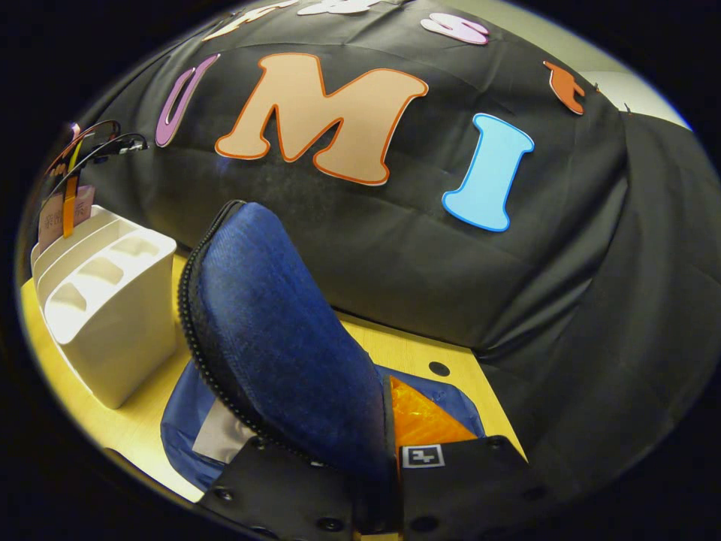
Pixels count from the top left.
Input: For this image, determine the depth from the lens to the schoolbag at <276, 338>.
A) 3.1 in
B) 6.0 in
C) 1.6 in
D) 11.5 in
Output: A)
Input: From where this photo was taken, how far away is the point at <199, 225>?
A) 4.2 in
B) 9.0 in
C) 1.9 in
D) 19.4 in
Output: D)
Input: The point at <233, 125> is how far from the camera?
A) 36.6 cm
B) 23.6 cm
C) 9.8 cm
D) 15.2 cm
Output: A)
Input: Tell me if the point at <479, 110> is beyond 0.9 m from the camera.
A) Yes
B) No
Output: B)
